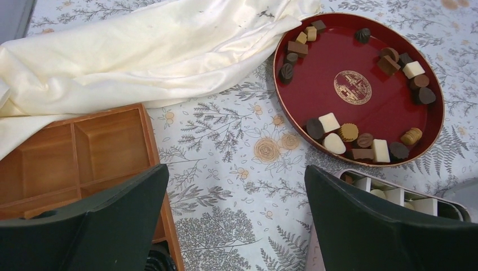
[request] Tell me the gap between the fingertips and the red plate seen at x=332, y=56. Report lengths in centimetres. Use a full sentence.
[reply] The distance from the fingertips to the red plate seen at x=332, y=56 is 38.5 cm.
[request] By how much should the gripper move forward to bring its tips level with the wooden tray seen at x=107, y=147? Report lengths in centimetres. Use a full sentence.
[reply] Depth-wise, along the approach, the wooden tray seen at x=107, y=147 lies in front of the fingers by 12.6 cm.
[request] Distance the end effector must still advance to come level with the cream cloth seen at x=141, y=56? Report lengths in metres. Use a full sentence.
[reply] In the pointing direction, the distance still to close between the jaws and the cream cloth seen at x=141, y=56 is 0.246 m.
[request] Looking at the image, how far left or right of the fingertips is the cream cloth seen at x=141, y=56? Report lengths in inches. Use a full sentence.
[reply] The left/right gap between the gripper fingers and the cream cloth seen at x=141, y=56 measures 5.8 in to the left.
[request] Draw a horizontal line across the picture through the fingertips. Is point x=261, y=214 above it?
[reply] No.
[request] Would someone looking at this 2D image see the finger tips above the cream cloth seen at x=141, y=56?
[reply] No.
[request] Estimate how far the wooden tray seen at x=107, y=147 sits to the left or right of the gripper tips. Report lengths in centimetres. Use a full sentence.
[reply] The lateral move that lines the hand up with the wooden tray seen at x=107, y=147 is 18.5 cm to the left.
